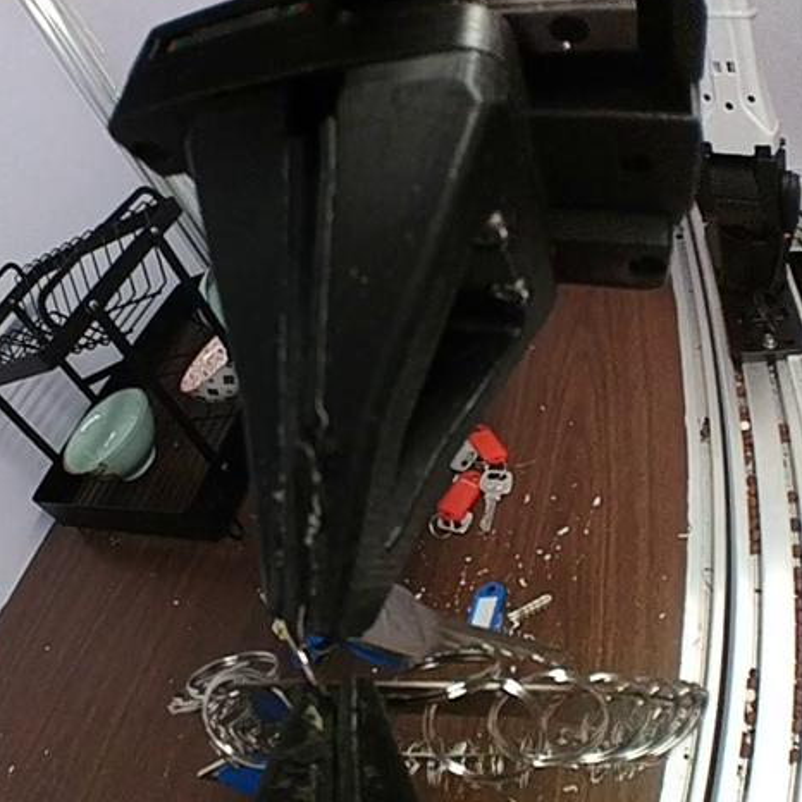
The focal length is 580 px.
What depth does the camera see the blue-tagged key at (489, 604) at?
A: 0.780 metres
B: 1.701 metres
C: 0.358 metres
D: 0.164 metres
C
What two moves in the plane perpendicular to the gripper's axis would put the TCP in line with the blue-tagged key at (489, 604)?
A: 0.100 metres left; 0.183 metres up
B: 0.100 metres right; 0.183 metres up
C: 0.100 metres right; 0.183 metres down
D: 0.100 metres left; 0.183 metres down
C
